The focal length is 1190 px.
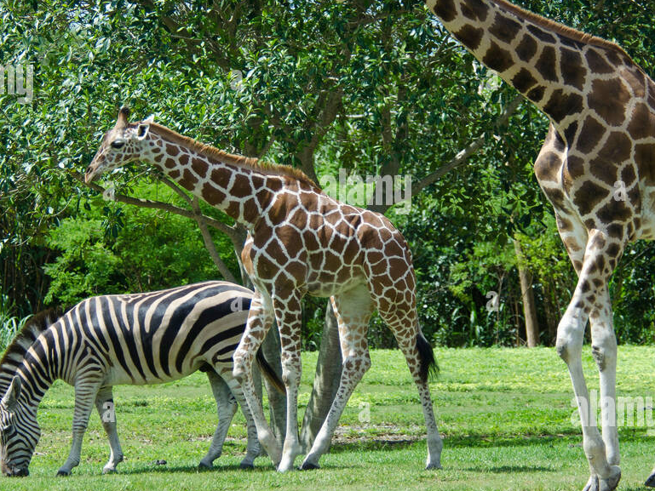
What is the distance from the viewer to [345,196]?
21023 millimetres

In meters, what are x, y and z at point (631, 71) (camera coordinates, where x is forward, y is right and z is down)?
(9.08, 2.34, -1.34)

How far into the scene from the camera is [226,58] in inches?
547

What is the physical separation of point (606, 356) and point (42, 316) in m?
6.66

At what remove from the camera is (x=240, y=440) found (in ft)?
49.0

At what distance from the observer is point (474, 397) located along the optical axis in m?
18.5

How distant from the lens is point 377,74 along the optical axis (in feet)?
37.8

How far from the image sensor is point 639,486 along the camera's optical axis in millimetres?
9137

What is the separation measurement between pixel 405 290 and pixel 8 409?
409 centimetres

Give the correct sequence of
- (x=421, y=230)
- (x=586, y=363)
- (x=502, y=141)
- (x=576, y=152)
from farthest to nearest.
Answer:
1. (x=421, y=230)
2. (x=586, y=363)
3. (x=502, y=141)
4. (x=576, y=152)

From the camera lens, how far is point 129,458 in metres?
13.2

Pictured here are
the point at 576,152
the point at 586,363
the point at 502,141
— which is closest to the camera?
the point at 576,152

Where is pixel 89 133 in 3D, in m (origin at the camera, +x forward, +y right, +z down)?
(11.98, -2.38, -1.12)

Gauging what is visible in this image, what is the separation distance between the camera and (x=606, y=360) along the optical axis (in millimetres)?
8637

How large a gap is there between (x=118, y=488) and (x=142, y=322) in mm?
2639

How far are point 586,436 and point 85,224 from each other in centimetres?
1637

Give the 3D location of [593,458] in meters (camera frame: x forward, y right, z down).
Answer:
(8.41, 1.88, 1.51)

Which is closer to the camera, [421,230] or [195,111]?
[195,111]

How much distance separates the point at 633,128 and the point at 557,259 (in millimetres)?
17572

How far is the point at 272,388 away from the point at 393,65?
12.5 ft

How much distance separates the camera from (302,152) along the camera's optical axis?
1469 cm

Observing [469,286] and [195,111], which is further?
[469,286]
